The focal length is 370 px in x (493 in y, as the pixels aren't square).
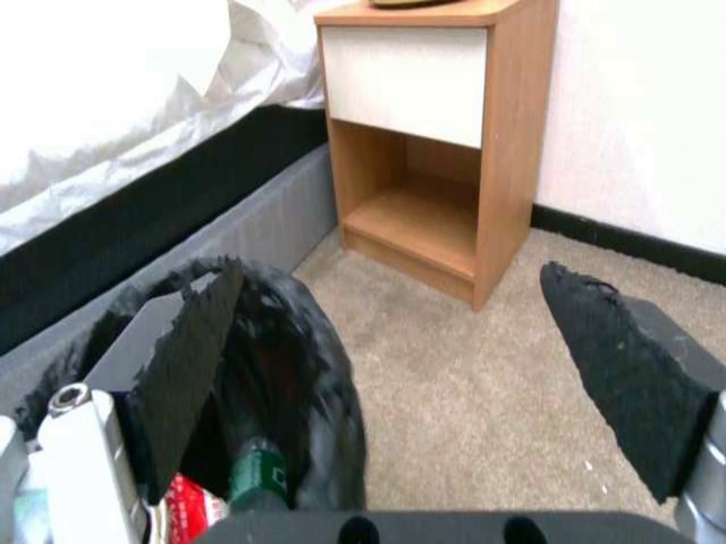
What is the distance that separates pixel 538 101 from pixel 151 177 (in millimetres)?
780

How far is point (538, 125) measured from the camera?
0.817 m

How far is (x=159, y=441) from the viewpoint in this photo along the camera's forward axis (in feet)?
0.259

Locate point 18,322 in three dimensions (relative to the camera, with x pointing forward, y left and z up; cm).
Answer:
(56.6, 53.1, -5.5)

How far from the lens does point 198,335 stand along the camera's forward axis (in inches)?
3.81

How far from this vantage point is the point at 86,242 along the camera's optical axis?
611mm

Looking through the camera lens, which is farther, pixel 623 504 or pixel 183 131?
pixel 183 131

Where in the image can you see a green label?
(257, 472)

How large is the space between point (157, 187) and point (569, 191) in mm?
907

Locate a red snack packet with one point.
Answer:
(186, 511)

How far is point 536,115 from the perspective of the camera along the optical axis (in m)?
0.794

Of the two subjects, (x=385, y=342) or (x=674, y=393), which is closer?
(x=674, y=393)

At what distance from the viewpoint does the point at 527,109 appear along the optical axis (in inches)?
29.33

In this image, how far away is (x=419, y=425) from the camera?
62.8 centimetres

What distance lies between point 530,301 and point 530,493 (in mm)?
346

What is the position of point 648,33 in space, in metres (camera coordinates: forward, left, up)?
(0.678, -0.529, 0.335)

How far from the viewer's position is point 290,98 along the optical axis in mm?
824

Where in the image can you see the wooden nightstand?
(446, 143)

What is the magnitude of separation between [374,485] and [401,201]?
1.963 feet

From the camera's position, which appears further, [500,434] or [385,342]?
[385,342]
